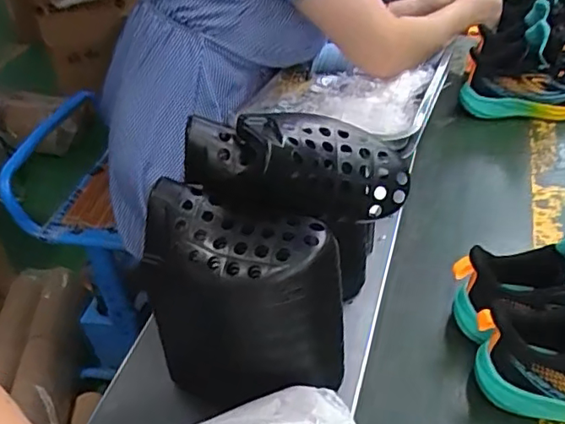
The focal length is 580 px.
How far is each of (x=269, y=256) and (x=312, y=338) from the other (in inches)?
3.00

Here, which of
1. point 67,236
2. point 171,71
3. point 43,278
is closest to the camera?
point 171,71

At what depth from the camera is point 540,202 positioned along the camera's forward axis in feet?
2.378

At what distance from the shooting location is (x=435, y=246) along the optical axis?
2.292 feet

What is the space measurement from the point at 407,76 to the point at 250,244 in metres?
0.442

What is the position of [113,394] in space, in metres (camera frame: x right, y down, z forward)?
(-0.158, 0.170, 0.529)

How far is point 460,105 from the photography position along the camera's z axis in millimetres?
918

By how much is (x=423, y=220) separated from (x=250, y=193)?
0.318 metres

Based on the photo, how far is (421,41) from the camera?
0.852m

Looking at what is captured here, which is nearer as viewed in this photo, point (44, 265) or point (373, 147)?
point (373, 147)

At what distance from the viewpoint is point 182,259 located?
45.1 centimetres

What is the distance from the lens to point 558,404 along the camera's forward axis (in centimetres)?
48.6

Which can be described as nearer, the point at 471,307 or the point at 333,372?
the point at 333,372

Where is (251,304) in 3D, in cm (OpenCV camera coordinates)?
(-2.5, 7.3, 44.8)

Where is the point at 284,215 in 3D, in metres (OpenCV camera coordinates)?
(0.001, 0.003, 0.456)

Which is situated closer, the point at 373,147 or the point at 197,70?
the point at 373,147

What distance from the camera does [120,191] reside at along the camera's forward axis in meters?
0.937

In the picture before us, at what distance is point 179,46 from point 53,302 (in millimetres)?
845

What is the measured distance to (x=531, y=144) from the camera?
831 mm

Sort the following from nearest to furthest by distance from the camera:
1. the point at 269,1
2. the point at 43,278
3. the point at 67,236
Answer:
the point at 269,1 < the point at 67,236 < the point at 43,278

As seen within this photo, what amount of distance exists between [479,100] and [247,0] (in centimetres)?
36.7

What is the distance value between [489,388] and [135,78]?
718 mm

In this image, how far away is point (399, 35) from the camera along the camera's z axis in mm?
835
